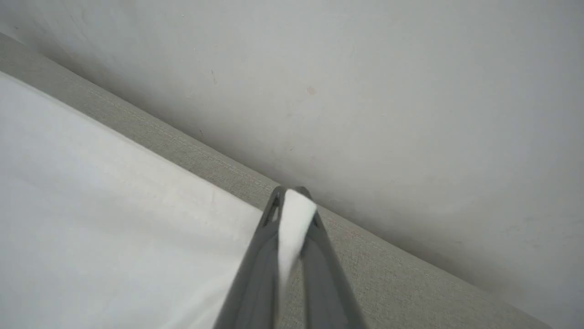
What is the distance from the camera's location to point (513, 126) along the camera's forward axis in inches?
6.35

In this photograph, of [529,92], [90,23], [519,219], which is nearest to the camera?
[529,92]

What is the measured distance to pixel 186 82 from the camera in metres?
0.29

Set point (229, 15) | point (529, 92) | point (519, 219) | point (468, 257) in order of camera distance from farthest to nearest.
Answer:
point (468, 257)
point (519, 219)
point (229, 15)
point (529, 92)

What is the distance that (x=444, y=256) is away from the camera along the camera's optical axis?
1.140 feet

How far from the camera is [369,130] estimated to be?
22.4cm

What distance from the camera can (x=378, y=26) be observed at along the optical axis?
15.2 centimetres

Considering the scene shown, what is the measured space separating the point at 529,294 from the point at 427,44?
441 millimetres

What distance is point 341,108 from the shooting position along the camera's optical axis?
0.22m

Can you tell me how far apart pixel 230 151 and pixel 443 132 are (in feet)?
0.97

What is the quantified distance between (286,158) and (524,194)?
0.26 meters

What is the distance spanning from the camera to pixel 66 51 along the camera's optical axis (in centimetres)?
35.9

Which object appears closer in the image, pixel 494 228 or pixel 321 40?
pixel 321 40

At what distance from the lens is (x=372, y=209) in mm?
334

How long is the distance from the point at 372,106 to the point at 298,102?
7.5 cm

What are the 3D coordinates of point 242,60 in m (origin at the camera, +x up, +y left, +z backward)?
(0.102, 0.048, -0.223)

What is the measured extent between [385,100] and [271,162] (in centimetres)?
20.2

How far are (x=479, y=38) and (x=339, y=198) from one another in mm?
257

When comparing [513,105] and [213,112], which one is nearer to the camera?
[513,105]

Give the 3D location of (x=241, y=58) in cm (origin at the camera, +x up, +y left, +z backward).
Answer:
(10.4, 4.9, -22.3)

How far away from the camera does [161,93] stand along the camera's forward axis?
333 millimetres

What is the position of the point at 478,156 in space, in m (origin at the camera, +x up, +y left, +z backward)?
(0.006, -0.166, -0.194)

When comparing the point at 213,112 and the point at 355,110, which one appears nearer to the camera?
the point at 355,110
